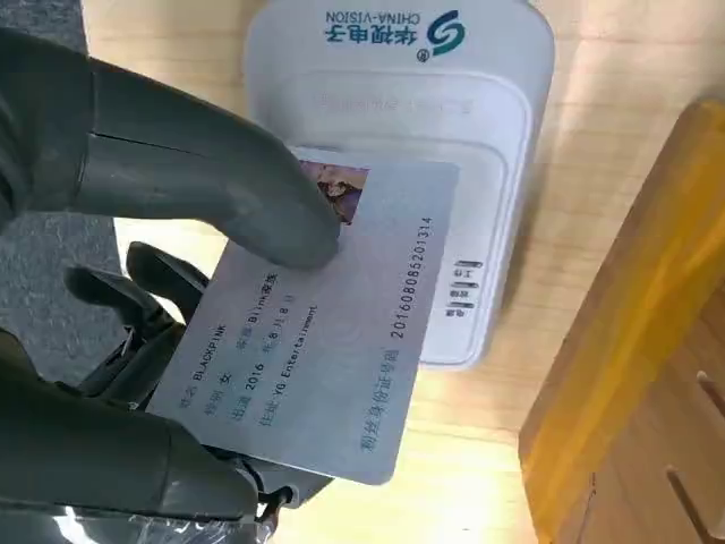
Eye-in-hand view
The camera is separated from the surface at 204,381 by 11.3 cm.
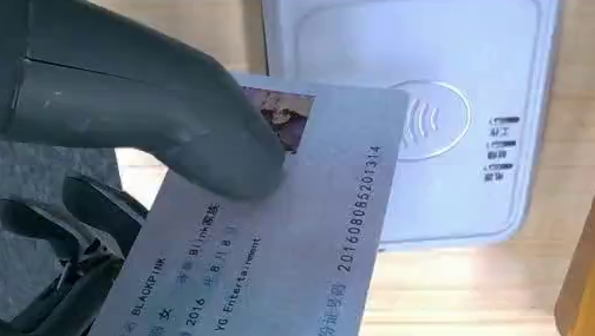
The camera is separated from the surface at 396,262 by 28.6 cm.
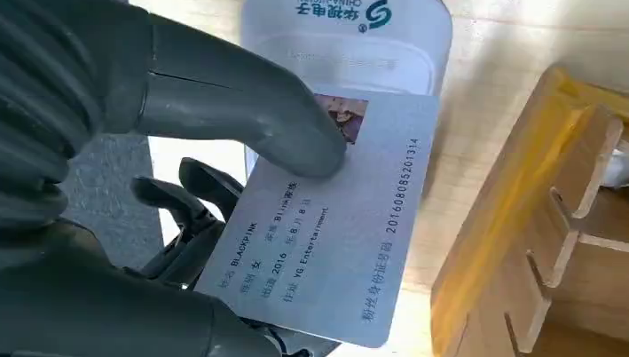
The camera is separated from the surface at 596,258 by 23.3 cm.
